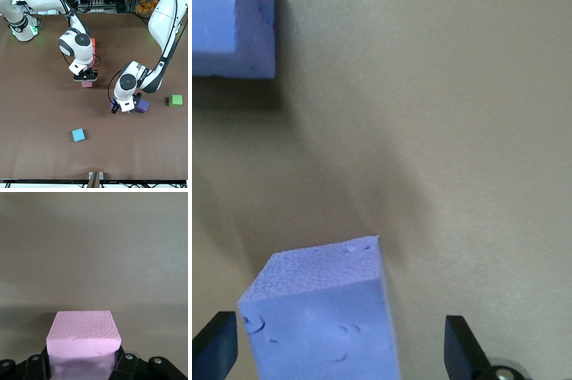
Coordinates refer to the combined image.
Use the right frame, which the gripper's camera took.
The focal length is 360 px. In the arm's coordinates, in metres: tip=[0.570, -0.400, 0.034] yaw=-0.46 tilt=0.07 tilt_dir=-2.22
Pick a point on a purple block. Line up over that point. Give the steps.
Purple block: at (325, 336)
Going straight down, the gripper lands at: (341, 332)
Error right in the picture ~ -0.005 m
Error up in the picture ~ 0.009 m
Picture right, in the arm's axes = (cos(yaw), sin(yaw)) = (cos(-0.46), sin(-0.46)) = (0.896, -0.444)
Picture up, in the arm's axes = (-sin(yaw), cos(yaw)) = (0.444, 0.896)
Move = error right * picture right + error up * picture up = -0.005 * (0.896, -0.444) + 0.009 * (0.444, 0.896) = (0.000, 0.010) m
Target = tip + move = (0.570, -0.400) + (0.000, 0.010) = (0.570, -0.390) m
Distance to move = sqrt(0.000**2 + 0.010**2) = 0.010 m
Already lined up (within 0.02 m)? 0.010 < 0.02, so yes
